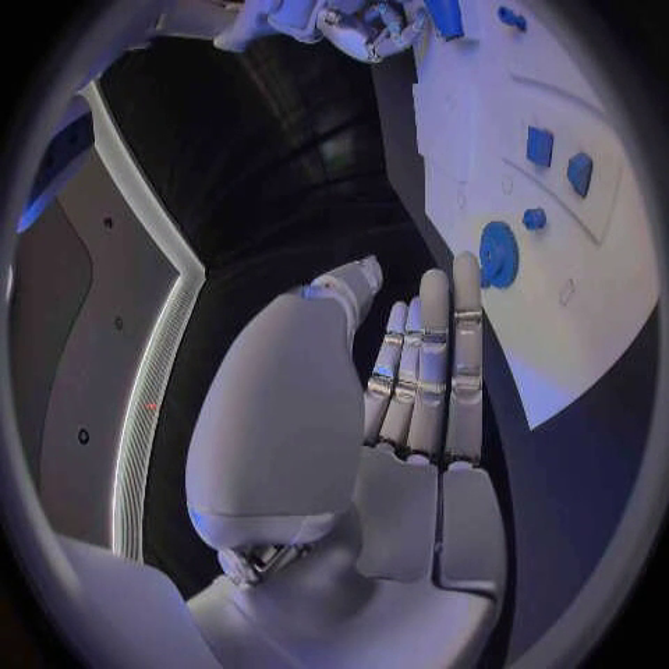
Find the disc and give the pixel. -> (498, 254)
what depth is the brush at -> I'd need a view that shows the brush, and this one doesn't.
